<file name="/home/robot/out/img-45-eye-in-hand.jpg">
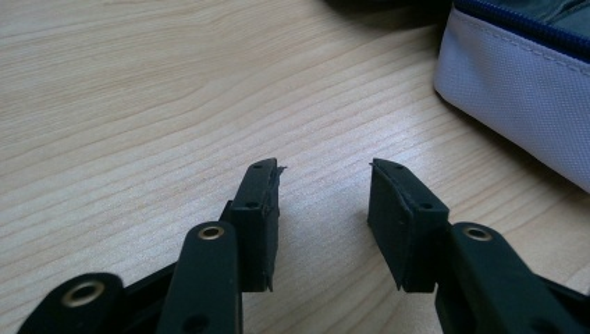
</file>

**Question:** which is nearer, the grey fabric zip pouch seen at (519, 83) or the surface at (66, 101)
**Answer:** The grey fabric zip pouch seen at (519, 83)

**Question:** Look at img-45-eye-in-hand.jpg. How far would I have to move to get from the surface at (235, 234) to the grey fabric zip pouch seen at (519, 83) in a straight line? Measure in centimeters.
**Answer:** Approx. 11.1 centimeters

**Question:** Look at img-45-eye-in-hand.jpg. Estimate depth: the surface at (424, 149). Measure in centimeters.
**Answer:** Approx. 12.7 centimeters

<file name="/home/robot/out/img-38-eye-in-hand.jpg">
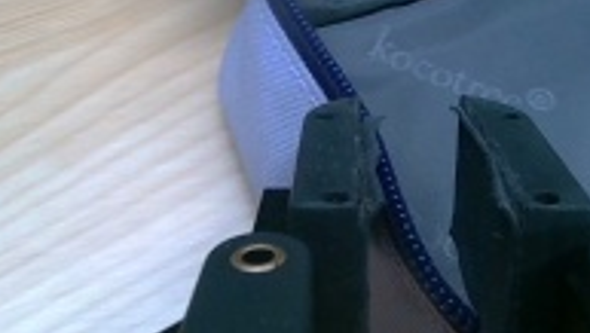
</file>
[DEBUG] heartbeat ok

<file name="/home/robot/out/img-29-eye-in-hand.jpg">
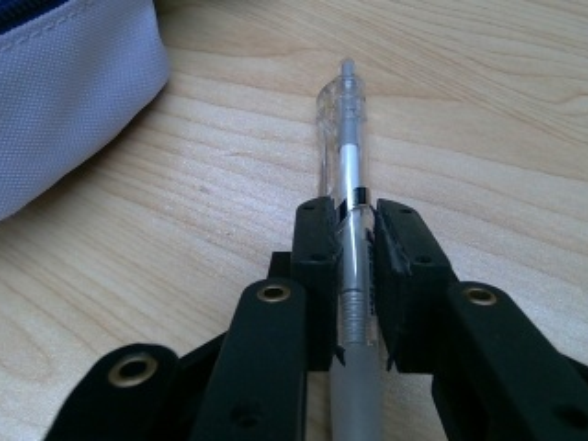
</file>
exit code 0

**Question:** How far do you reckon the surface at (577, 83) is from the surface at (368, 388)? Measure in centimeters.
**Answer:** Approx. 13.6 centimeters

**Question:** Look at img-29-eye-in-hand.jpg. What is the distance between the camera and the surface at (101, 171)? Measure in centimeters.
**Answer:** Approx. 12.7 centimeters

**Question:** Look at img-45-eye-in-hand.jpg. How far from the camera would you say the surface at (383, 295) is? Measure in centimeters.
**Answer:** Approx. 9.7 centimeters

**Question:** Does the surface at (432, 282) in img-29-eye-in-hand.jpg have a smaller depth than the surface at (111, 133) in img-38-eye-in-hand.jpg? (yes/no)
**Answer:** Yes

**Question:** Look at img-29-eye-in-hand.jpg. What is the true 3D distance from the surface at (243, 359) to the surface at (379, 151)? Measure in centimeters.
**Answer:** Approx. 8.8 centimeters

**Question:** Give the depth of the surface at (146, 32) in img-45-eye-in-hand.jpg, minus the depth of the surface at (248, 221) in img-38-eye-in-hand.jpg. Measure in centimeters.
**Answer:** 2.6 centimeters

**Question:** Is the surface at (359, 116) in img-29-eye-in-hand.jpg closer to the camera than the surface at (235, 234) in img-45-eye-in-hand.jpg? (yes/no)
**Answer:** No

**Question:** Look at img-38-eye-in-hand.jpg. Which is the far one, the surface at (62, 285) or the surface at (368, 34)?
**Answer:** The surface at (368, 34)

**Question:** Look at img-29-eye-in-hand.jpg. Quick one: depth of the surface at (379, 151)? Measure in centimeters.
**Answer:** Approx. 12.6 centimeters

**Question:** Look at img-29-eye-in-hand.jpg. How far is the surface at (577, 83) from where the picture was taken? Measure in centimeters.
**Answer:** Approx. 13.9 centimeters

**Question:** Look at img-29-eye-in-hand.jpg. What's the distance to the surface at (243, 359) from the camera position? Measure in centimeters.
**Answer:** Approx. 5.6 centimeters

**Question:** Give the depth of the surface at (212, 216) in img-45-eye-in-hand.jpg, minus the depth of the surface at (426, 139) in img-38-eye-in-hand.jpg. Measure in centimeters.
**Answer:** -4.4 centimeters

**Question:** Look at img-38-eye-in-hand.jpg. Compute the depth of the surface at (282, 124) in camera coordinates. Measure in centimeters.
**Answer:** Approx. 13.4 centimeters

